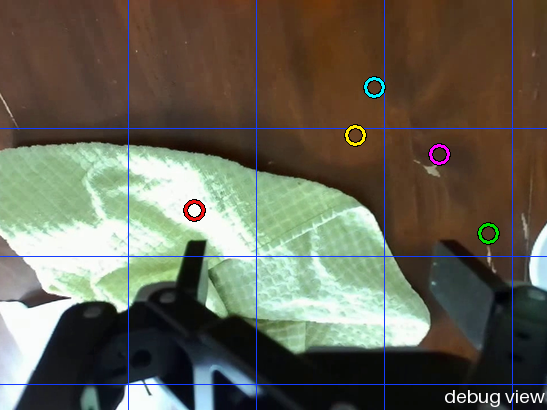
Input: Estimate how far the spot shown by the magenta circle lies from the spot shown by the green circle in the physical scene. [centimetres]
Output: 8.1
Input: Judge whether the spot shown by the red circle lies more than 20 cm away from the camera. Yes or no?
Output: Yes
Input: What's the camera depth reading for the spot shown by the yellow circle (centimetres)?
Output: 31.6
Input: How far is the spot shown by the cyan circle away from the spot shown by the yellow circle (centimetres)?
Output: 3.6
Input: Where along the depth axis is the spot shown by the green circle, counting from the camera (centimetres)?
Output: 34.3
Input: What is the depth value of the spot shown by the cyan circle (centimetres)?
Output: 29.8
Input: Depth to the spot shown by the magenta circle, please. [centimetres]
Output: 31.6
